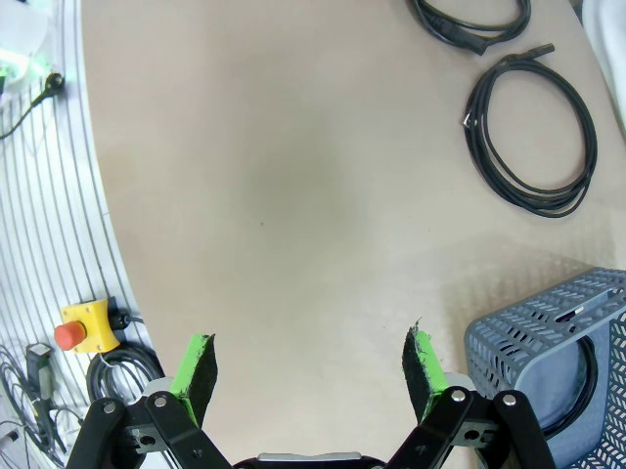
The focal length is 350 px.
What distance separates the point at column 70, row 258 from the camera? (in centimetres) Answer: That's 47.5 cm.
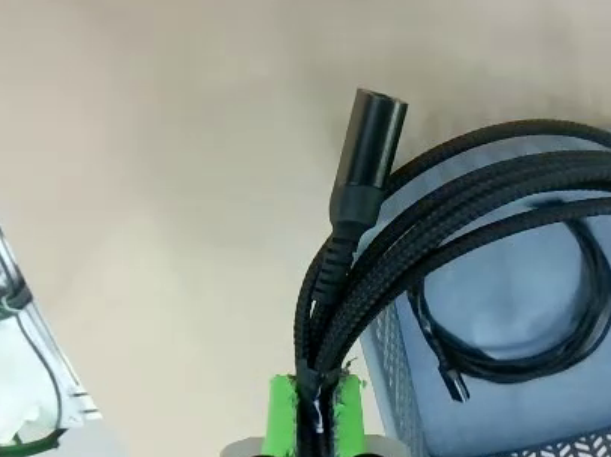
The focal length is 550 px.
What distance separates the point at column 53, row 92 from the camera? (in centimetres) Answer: That's 36.7 cm.
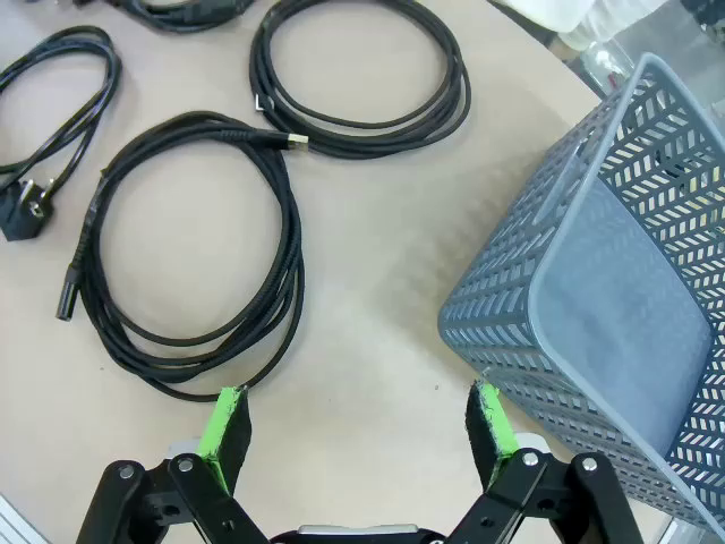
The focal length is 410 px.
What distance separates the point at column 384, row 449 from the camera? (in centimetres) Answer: That's 24.9 cm.
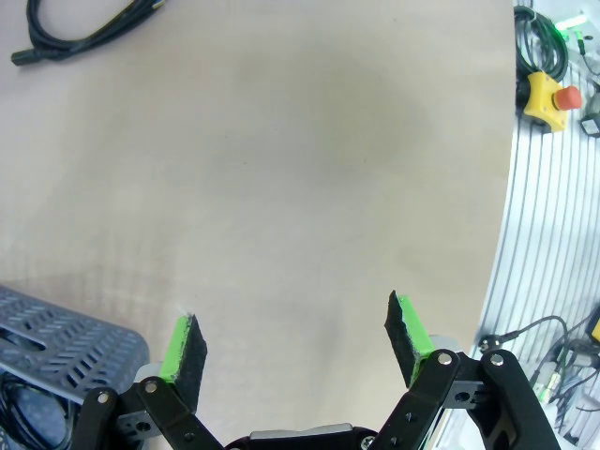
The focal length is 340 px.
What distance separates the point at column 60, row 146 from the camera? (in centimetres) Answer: That's 23.9 cm.
